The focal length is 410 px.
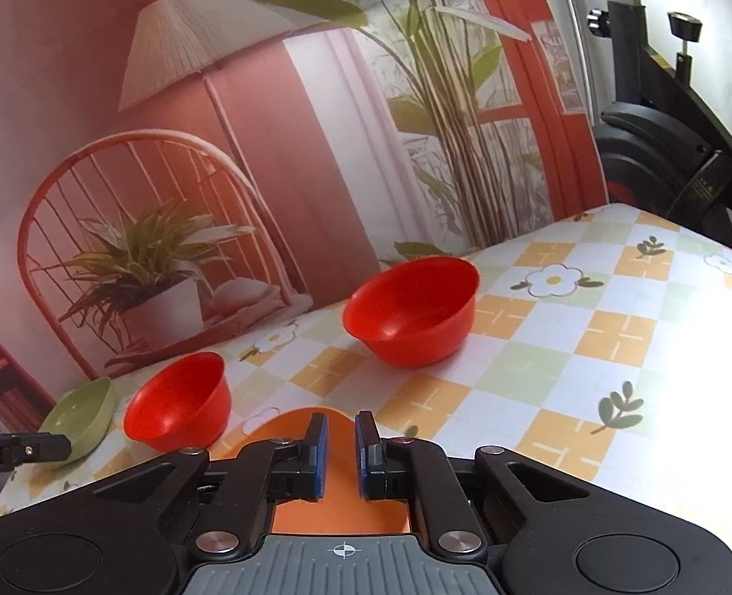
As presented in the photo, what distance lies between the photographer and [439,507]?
0.07 m

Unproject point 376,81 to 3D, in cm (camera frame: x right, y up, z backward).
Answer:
(1.7, 28.8, -49.7)

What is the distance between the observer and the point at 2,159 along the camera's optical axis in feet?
1.30

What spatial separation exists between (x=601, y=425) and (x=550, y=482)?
0.19 m

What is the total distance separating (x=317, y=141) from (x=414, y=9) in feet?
0.76

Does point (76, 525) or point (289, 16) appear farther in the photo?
point (289, 16)

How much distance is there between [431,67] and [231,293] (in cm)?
43.6

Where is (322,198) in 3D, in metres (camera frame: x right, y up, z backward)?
(-0.059, 0.138, -0.560)

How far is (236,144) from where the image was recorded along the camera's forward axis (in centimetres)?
49.6

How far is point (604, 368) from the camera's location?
0.840ft

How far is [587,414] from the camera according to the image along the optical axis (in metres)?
0.23

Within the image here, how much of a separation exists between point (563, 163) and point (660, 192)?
19.3cm

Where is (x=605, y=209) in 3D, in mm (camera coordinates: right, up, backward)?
(299, 113, -445)

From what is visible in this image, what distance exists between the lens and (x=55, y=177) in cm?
43.8

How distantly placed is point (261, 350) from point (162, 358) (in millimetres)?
270

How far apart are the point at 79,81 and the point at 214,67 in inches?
7.52

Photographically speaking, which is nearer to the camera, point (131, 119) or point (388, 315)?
point (388, 315)

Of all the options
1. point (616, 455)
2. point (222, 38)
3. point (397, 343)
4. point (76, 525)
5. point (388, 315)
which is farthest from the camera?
point (222, 38)

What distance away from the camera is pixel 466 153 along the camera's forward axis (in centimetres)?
55.2

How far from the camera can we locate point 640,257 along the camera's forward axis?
1.107 feet

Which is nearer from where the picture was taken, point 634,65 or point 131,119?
point 131,119

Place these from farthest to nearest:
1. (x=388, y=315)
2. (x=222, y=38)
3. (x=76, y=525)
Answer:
(x=222, y=38)
(x=388, y=315)
(x=76, y=525)

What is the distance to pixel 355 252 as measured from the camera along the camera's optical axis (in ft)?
1.98
